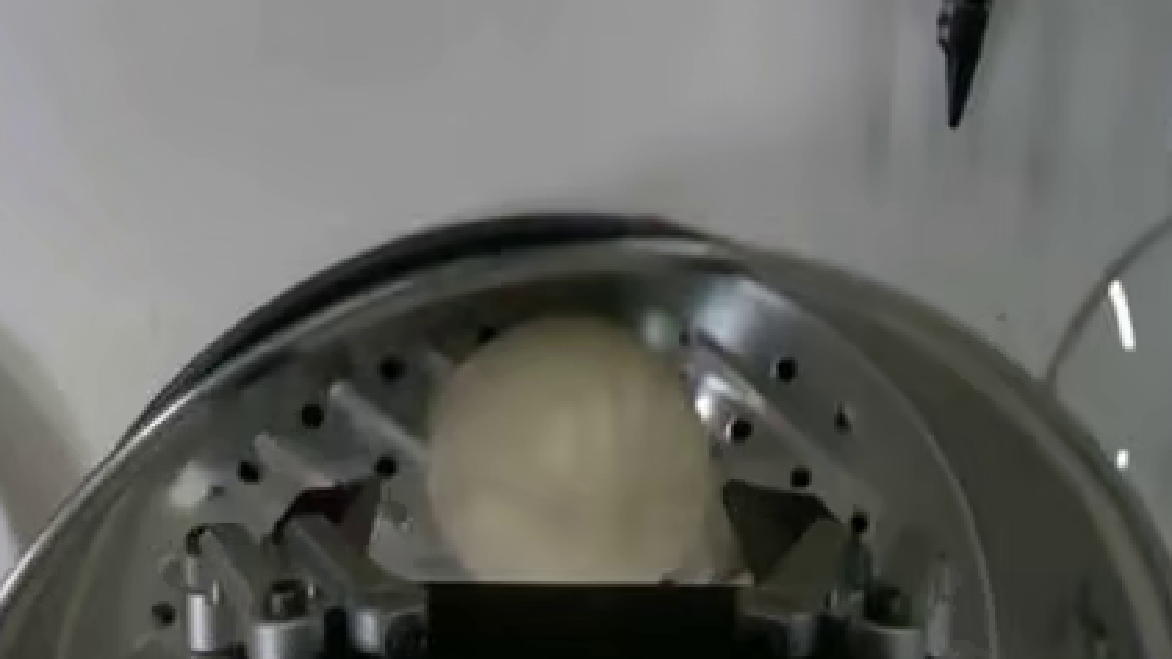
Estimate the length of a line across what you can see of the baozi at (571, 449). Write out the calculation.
True size ≈ 7.7 cm
Opposite edges: (428, 449), (713, 449)
Apparent size = 713 - 428 = 285 px
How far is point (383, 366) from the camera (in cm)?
25.1
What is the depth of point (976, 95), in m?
0.420
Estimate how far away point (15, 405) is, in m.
0.369
